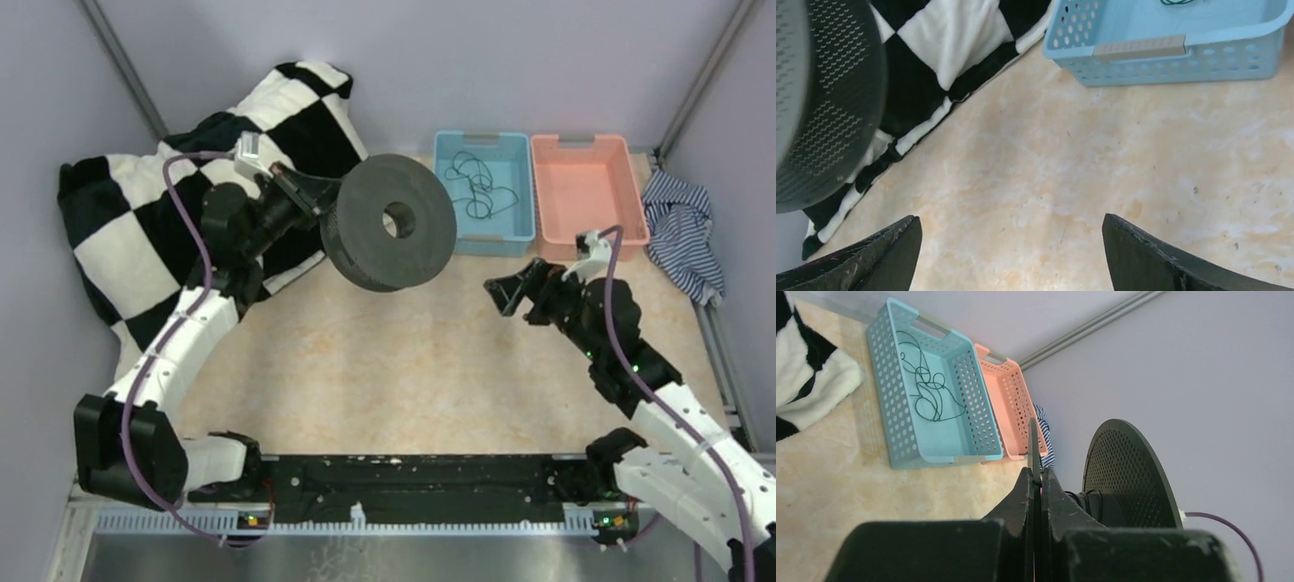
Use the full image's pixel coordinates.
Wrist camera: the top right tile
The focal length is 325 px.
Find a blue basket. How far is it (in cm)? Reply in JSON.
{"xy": [1182, 61], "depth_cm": 28.3}
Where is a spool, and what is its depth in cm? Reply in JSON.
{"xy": [792, 99], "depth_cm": 15.0}
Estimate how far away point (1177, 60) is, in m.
0.285
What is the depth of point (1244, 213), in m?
0.265
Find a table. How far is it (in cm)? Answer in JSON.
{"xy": [1039, 181], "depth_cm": 39.8}
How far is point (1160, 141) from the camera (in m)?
0.325
